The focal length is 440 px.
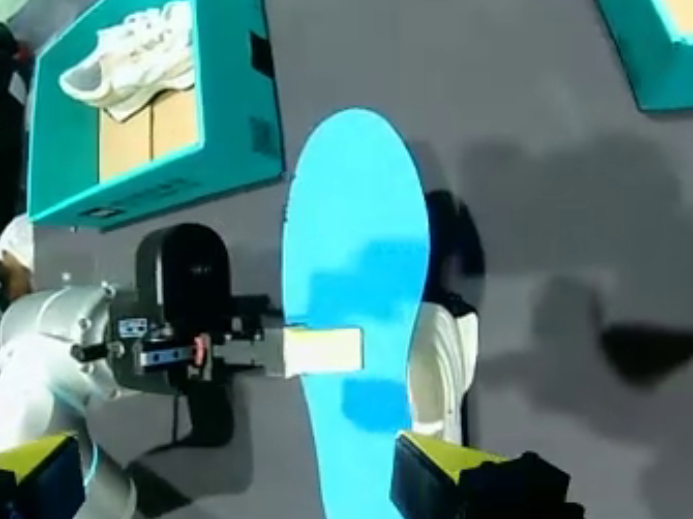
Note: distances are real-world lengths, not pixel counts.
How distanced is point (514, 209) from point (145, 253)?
0.322 metres

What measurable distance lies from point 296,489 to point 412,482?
440 millimetres

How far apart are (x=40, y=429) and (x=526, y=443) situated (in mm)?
436

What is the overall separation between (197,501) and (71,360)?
38.6 centimetres

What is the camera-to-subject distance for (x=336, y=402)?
232mm

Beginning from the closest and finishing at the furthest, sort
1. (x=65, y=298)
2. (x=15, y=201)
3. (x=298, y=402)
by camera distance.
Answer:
(x=65, y=298), (x=298, y=402), (x=15, y=201)

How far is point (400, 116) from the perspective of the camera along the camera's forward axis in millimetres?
442

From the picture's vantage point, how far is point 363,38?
1.502 feet

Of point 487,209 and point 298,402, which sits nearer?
point 487,209

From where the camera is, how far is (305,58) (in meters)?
0.489

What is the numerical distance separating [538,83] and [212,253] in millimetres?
346

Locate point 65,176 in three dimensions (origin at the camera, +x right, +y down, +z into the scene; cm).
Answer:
(-43.8, -14.1, 58.5)

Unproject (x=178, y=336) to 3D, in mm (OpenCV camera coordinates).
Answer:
(-94, 44, 233)

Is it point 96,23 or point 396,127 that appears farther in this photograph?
point 96,23

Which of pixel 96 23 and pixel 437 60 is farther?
pixel 96 23

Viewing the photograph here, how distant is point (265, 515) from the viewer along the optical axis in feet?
1.629

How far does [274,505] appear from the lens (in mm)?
491

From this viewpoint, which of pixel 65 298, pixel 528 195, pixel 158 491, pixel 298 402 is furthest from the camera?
pixel 158 491

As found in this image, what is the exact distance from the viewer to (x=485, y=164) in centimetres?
40.6

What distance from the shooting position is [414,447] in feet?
0.356

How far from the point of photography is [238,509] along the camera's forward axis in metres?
0.514

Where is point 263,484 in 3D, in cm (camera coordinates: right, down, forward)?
(-9.3, 28.6, 49.8)

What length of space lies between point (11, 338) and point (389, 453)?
35.6 cm
